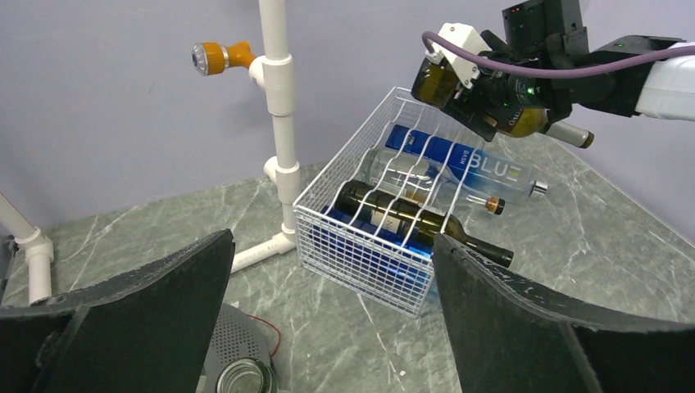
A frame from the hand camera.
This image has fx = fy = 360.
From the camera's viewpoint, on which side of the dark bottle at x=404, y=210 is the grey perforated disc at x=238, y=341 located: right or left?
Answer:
left
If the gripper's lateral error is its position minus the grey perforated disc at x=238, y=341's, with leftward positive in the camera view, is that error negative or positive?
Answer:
negative
